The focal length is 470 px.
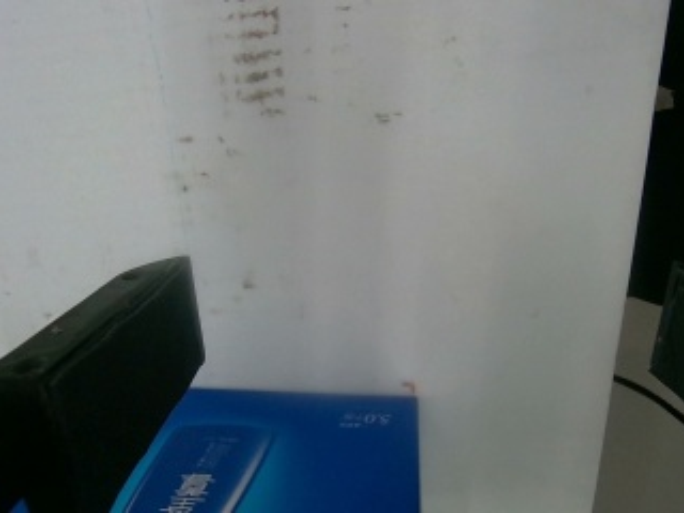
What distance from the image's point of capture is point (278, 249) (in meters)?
0.317

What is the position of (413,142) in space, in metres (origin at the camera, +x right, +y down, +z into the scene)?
(0.045, -0.071, 0.285)

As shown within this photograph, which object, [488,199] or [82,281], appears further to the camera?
[82,281]

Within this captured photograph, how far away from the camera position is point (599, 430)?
1.069ft

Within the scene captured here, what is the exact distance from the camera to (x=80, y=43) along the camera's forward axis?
0.294 m

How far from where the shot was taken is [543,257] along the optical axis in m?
0.295

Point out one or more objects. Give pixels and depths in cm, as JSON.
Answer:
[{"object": "blue box", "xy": [281, 454], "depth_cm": 28.4}]

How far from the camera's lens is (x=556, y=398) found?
32.3 cm

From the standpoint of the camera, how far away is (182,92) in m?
0.295

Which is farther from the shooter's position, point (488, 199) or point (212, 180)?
point (212, 180)

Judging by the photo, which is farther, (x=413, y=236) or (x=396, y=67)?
(x=413, y=236)

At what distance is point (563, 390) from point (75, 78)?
1.261ft

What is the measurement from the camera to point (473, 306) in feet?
1.020

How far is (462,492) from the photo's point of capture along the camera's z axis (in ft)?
1.171

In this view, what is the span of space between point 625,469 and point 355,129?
4.092 feet

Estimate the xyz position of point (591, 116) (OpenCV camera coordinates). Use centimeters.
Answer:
(14.9, -8.4, 26.6)

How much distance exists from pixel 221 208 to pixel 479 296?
0.182m

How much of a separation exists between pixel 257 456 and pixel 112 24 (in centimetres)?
27.3
